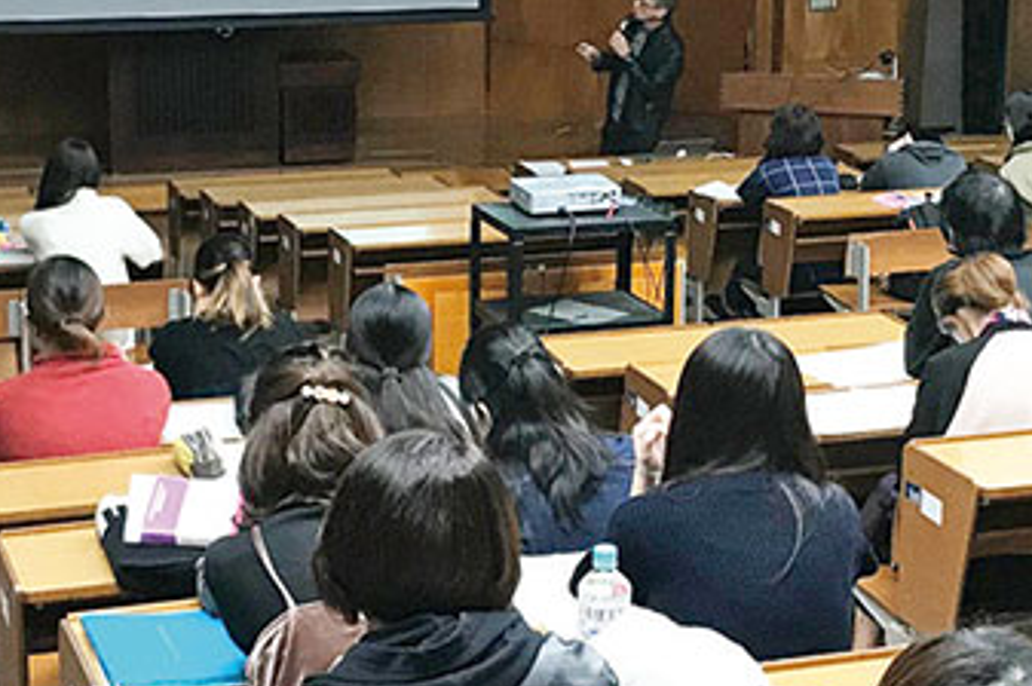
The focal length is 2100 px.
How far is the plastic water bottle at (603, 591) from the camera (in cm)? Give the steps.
Edge pixels: (596, 546), (599, 635)
Physical size ≈ 13.7 cm
Apparent size = sqrt((599 - 596)^2 + (635 - 546)^2) = 89 px
Depth = focal length * physical size / apparent size = 2100 * 13.7 / 89 = 323.3 cm
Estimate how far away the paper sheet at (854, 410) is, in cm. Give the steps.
Edge pixels: (808, 418), (912, 407)
Physical size ≈ 25.0 cm
Apparent size = sqrt((912 - 808)^2 + (418 - 407)^2) = 105 px
Depth = focal length * physical size / apparent size = 2100 * 25.0 / 105 = 500.0 cm
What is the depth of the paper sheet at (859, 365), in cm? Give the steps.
Edge pixels: (802, 375), (903, 361)
Physical size ≈ 26.4 cm
Apparent size = sqrt((903 - 802)^2 + (375 - 361)^2) = 102 px
Depth = focal length * physical size / apparent size = 2100 * 26.4 / 102 = 543.5 cm
